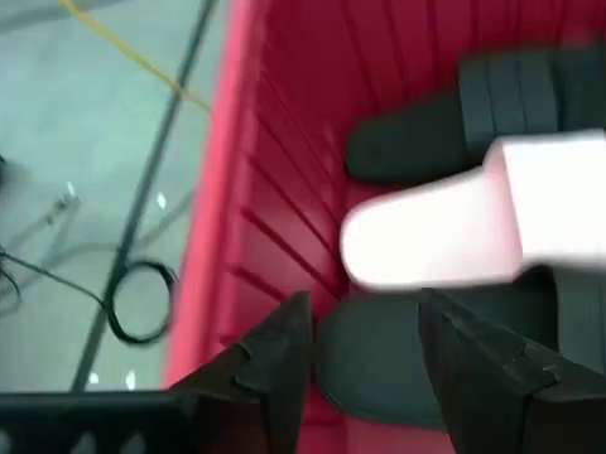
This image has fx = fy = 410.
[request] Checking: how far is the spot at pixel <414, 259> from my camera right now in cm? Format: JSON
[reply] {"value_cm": 26.5}
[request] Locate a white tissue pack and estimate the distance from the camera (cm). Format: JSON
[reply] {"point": null, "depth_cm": null}
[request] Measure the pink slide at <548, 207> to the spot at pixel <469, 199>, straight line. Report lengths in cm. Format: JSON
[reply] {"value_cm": 5.1}
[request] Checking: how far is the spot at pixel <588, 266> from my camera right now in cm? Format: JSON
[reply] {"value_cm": 21.2}
